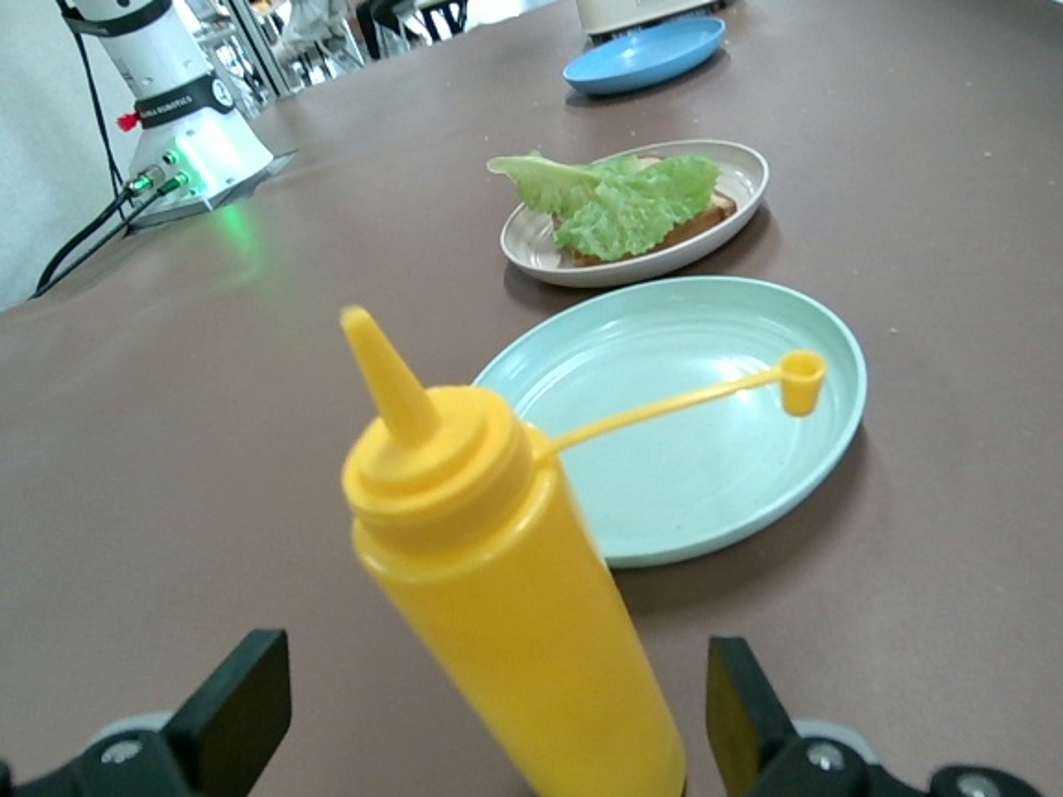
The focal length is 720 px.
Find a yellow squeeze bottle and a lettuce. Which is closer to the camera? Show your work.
Yellow squeeze bottle: at (471, 535), depth: about 13.5 cm
Lettuce: at (615, 207), depth: about 47.9 cm
Depths: 13.5 < 47.9
Closer to the camera: yellow squeeze bottle
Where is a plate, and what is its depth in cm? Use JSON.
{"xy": [672, 487], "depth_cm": 31.4}
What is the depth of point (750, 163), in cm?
52.3
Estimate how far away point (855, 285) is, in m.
0.402
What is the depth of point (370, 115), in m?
1.160
